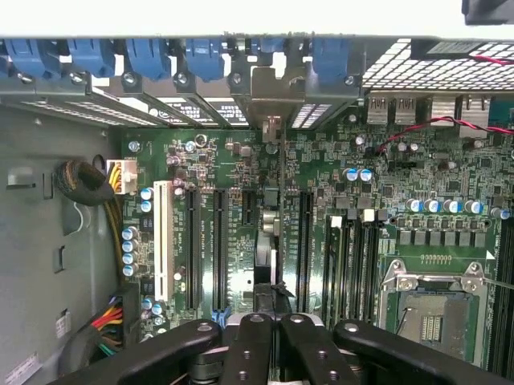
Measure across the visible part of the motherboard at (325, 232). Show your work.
Actual span ≈ 27.4 cm
Edges: (123, 215), (499, 248)
Apparent span = √((499 - 123)² + (248 - 215)²) = 377 px
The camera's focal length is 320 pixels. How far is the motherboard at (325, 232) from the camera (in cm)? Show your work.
Distance from the camera = focal length · actual span / apparent span = 320 · 27.4 / 377 = 23.3 cm
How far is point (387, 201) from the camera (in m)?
0.225
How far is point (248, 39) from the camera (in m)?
0.109
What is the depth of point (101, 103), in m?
0.139
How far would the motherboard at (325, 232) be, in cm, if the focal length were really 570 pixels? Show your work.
Distance from the camera = focal length · actual span / apparent span = 570 · 27.4 / 377 = 41.4 cm
